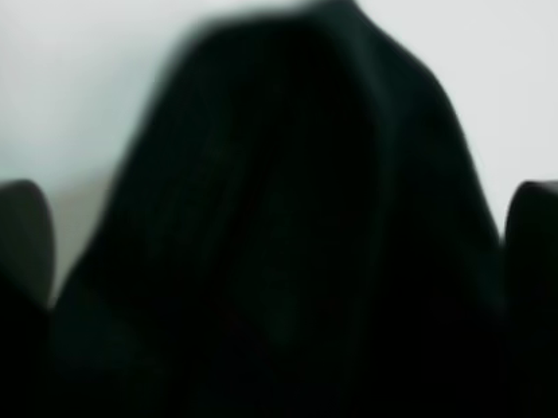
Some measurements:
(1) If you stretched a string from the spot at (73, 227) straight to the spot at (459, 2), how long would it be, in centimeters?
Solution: 9.6 cm.
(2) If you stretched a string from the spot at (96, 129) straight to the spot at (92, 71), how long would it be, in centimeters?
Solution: 1.4 cm.
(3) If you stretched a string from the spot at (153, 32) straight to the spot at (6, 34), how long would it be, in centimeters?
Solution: 3.7 cm.
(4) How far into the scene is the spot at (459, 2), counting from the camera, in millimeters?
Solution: 155 mm.
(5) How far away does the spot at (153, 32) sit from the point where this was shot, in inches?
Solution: 6.6 in.
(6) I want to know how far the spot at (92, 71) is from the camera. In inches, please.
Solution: 6.7 in.
